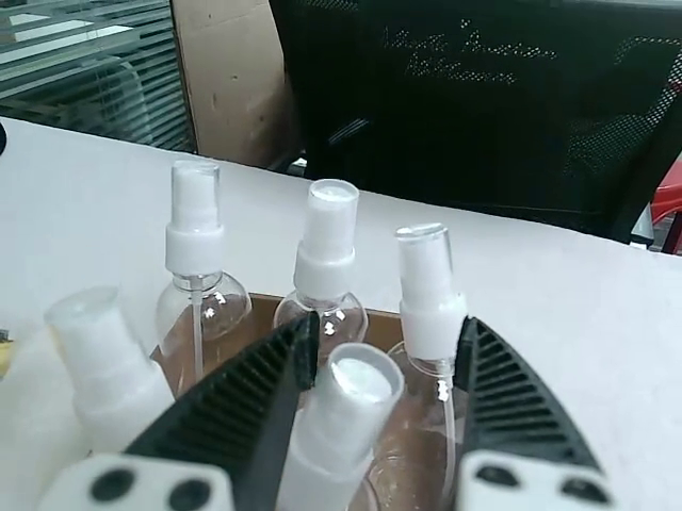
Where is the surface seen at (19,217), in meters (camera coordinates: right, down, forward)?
(-0.279, -0.033, 0.406)

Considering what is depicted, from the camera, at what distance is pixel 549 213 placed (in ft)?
1.950

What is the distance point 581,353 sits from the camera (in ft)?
1.047

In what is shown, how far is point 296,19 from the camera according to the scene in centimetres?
52.6

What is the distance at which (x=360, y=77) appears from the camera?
53.5 cm

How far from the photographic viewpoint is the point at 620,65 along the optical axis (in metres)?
0.417

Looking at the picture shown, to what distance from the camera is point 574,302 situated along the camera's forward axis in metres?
0.358

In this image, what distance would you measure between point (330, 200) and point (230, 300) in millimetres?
73

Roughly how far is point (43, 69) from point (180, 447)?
95.6 cm

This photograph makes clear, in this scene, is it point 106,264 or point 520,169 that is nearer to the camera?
point 106,264

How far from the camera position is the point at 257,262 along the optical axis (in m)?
0.376

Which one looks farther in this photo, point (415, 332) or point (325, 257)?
point (325, 257)

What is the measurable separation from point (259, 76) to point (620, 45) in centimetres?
112.3

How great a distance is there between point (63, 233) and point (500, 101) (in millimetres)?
418

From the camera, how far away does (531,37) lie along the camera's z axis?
407mm

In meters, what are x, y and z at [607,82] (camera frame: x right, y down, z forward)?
(0.233, -0.158, 0.438)

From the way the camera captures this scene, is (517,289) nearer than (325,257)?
No
